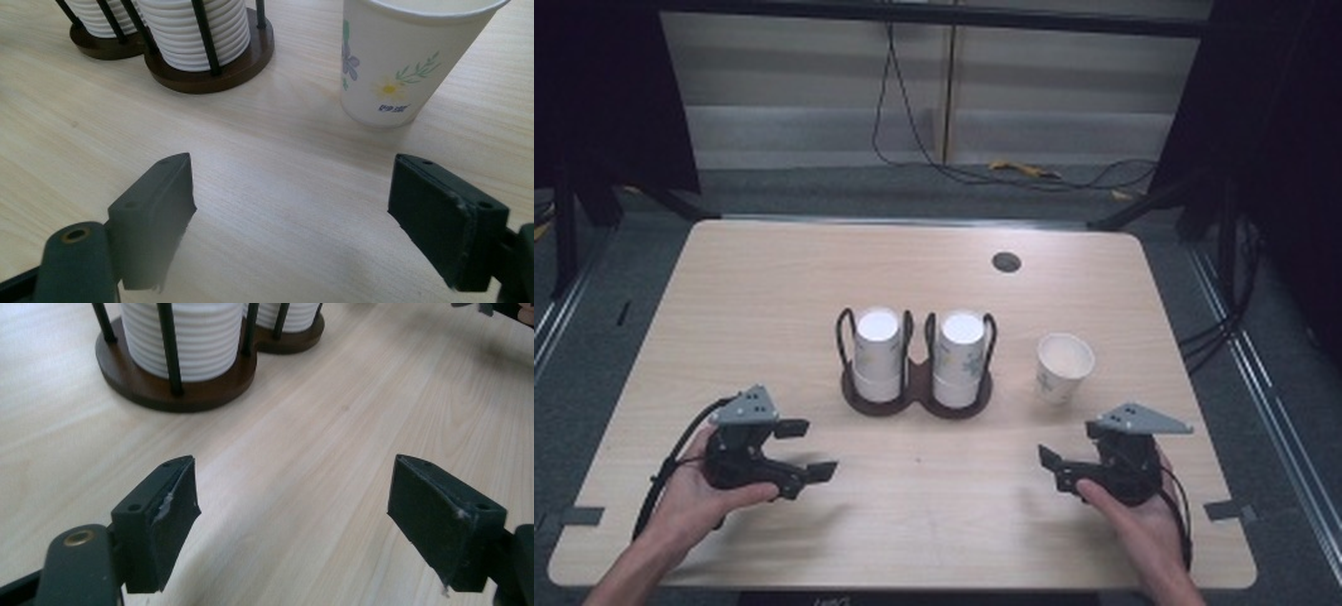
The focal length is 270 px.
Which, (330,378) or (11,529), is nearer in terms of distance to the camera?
(11,529)

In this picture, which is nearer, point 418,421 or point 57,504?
point 57,504

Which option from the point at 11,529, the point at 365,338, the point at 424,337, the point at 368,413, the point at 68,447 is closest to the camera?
the point at 11,529

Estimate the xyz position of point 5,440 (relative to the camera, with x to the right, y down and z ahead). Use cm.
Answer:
(-13.3, -0.7, 13.8)

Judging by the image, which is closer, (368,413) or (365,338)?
(368,413)

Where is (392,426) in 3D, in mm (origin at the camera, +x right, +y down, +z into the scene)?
(97, -22, 211)

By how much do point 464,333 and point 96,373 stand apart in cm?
41.9

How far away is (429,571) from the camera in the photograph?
14.7 cm

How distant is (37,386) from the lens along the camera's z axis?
0.16 metres

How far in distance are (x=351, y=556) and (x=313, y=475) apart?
0.164 feet

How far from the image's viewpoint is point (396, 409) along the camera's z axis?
0.737 feet

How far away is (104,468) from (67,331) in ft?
0.41

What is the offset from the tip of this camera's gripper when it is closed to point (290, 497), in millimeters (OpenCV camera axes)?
(3, 17, 41)

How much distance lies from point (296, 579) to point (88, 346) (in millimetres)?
202

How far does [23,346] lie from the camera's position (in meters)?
0.18

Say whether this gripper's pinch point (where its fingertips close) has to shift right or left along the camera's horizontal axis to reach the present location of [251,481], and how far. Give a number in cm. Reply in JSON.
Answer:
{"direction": "left", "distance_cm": 1.9}

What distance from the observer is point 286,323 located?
224mm

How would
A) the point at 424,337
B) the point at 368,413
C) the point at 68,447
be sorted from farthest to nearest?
the point at 424,337
the point at 368,413
the point at 68,447

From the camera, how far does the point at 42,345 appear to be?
0.592 feet

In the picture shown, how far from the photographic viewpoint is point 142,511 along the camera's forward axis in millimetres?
63

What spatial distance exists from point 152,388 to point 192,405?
0.03 meters

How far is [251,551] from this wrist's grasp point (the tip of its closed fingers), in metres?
0.05

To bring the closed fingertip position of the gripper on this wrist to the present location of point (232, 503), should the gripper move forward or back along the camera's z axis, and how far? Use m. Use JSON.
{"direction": "forward", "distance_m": 0.032}

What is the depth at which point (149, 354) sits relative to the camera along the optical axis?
0.527 ft

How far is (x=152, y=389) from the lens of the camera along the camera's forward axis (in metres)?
0.17

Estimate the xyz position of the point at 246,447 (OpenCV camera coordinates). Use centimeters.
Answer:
(-1.3, -0.4, 16.8)

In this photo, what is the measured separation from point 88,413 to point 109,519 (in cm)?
6.9
